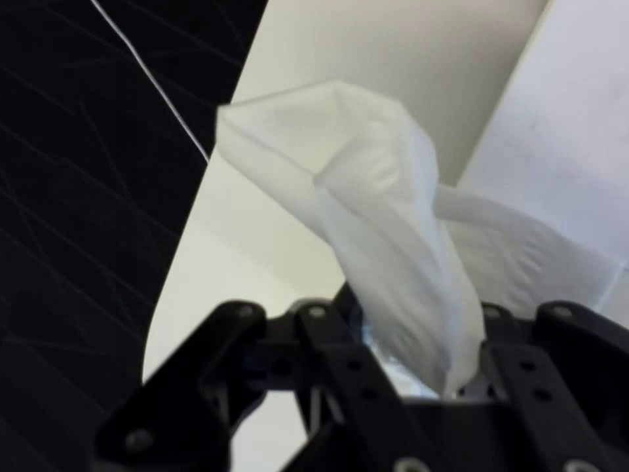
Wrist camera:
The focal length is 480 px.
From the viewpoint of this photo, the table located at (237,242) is 21.0 centimeters away.
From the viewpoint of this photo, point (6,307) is 132.6 centimeters away.
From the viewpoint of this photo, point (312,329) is 11.6 centimeters away.
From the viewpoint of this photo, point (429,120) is 17.4 centimeters away.
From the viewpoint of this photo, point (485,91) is 16.7 centimeters away.
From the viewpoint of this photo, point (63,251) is 123.0 centimeters away.
